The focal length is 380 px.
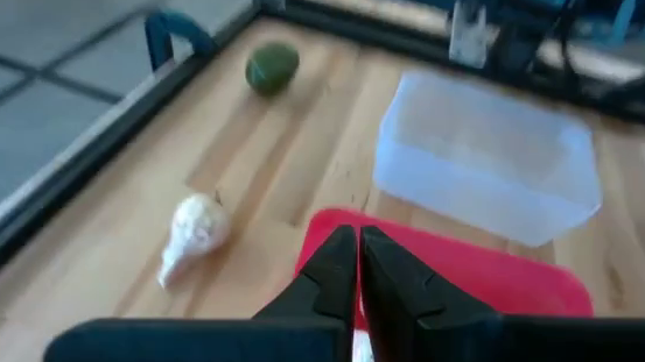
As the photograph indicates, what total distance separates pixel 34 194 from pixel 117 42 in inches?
81.82

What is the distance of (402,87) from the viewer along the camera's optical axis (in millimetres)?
373

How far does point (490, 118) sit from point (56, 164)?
0.419m

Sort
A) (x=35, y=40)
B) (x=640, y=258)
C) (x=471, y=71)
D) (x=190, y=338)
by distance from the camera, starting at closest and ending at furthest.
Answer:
(x=190, y=338) → (x=640, y=258) → (x=471, y=71) → (x=35, y=40)

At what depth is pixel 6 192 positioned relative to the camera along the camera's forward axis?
4.287 feet

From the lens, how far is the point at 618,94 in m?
0.485

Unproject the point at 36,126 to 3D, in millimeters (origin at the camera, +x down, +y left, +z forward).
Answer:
(-225, 1170, 1538)

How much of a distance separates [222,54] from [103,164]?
0.216m

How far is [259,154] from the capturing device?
374 mm

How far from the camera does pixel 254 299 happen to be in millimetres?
276

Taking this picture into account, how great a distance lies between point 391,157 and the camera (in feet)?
1.072

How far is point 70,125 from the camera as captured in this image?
5.142 feet

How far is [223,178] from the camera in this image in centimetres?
34.8

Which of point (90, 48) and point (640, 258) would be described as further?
point (90, 48)

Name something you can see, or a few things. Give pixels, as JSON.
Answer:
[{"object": "pink-red basket", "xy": [462, 281]}]

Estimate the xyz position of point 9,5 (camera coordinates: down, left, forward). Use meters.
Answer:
(-0.999, 1.772, 2.129)

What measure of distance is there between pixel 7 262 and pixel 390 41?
1.599ft

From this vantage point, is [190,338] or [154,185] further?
[154,185]
